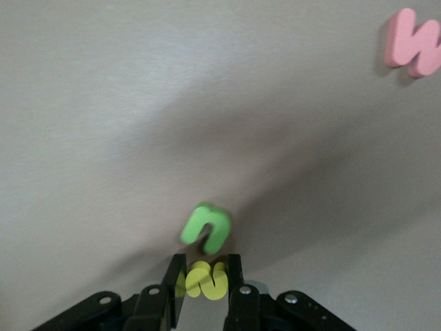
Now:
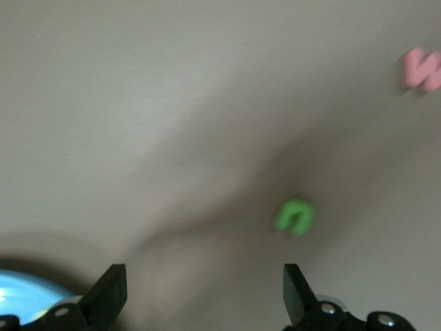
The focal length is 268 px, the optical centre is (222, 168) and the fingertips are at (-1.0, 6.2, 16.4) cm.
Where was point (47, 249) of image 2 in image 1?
out of view
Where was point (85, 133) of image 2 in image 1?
out of view
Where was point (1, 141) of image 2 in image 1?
out of view
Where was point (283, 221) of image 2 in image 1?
[191, 230]
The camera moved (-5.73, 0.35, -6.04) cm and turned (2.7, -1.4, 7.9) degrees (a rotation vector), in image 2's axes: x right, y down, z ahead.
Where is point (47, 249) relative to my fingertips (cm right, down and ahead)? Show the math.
Match in image 1: out of view, so can't triangulate
Depth: about 21.4 cm
Right of the camera: about -14.2 cm
Down from the camera: about 6.5 cm
From the fingertips = (right, down, depth) - fingertips = (-14.2, 6.5, 21.4) - (-1.0, 6.2, 16.4) = (-13.2, 0.3, 5.0) cm
Between the fingers? no
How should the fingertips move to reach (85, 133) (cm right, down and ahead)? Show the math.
Match in image 1: out of view, so can't triangulate
Depth: about 19.9 cm
Right of the camera = (x - centre x) * depth / focal length = (85 - 222) * 19.9 / 268 = -10.2 cm
Down from the camera = (y - centre y) * depth / focal length = (133 - 168) * 19.9 / 268 = -2.6 cm
From the fingertips = (right, down, depth) - fingertips = (-10.2, -2.6, 19.9) - (-1.0, 6.2, 16.4) = (-9.2, -8.8, 3.5) cm
Between the fingers? no
